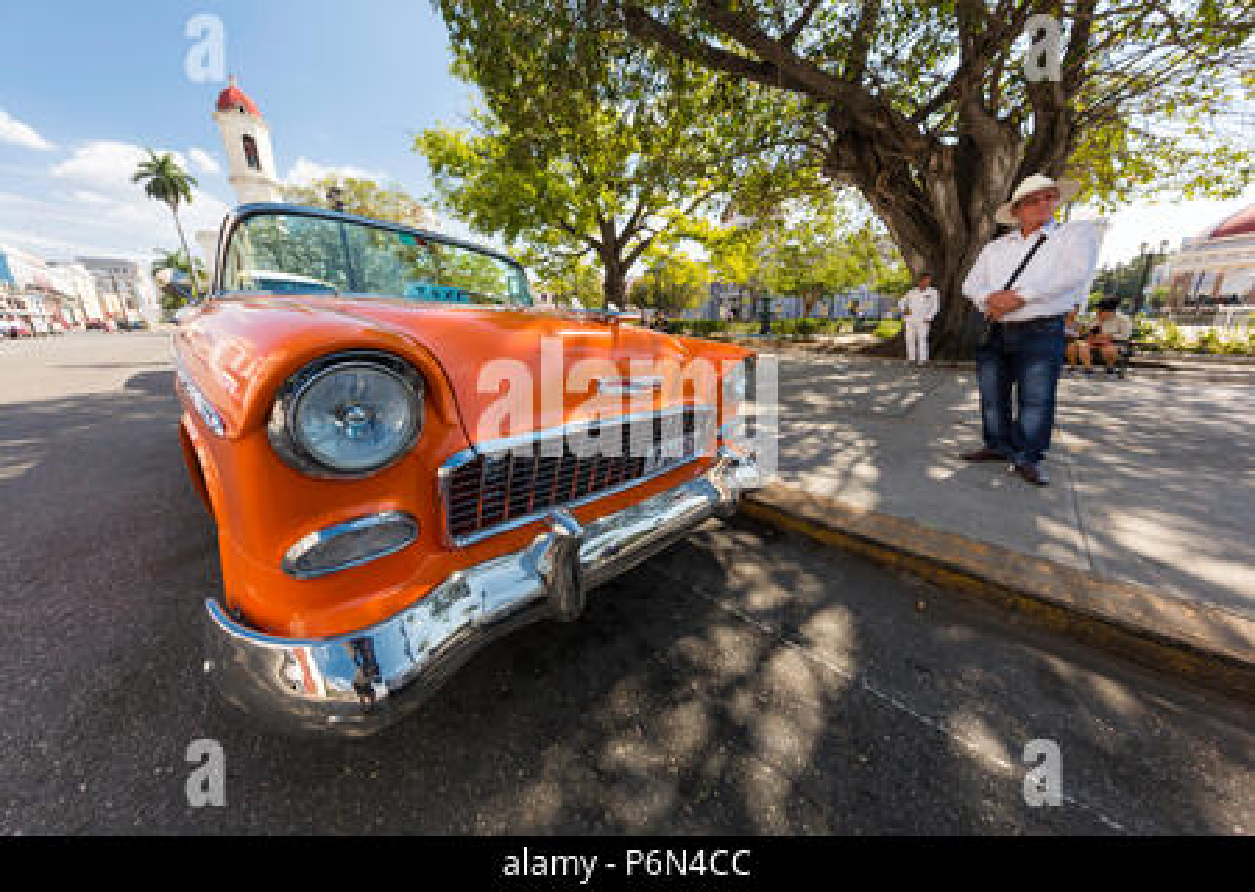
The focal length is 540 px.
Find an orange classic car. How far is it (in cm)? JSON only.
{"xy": [425, 458], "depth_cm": 169.5}
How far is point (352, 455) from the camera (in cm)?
157.4
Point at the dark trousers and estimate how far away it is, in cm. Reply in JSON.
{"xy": [1019, 386], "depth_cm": 358.6}
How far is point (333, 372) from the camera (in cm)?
152.8
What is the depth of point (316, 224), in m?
2.789
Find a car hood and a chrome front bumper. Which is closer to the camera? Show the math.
Car hood: pixel (461, 352), depth ≈ 181.4 cm
Chrome front bumper: pixel (455, 617), depth ≈ 164.0 cm
Compare the depths: 164.0 < 181.4
Closer: chrome front bumper
